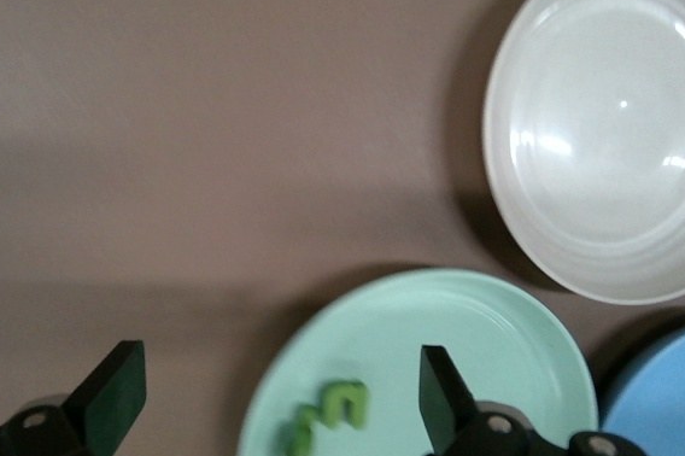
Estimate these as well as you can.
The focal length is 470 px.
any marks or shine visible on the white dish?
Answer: Yes, it's glossy, with a few bright light reflections on it.
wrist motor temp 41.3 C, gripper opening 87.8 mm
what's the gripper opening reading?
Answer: 87.8 mm
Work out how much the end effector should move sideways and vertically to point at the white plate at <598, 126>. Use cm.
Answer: Right by 17.1 centimetres / up by 8.9 centimetres.
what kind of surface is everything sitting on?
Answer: It's a plain brownish-grey surface, like a tabletop.
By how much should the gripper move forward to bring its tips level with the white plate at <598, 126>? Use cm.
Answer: 10.6 centimetres.
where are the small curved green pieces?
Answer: on the mint green plate
